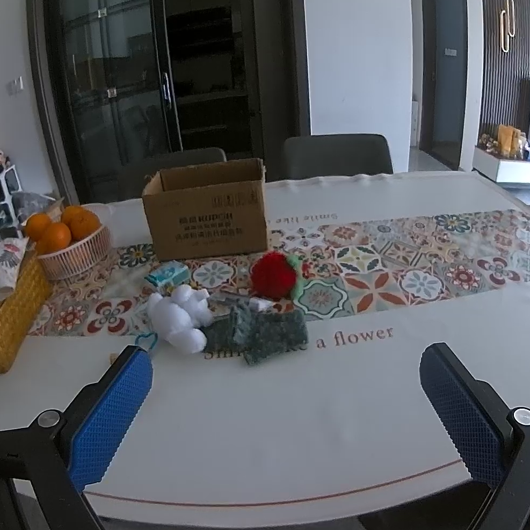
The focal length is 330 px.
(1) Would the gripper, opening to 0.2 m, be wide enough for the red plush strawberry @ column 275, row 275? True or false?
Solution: true
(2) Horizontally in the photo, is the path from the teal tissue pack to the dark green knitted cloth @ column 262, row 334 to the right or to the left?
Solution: right
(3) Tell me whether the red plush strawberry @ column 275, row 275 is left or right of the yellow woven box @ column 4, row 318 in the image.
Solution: right
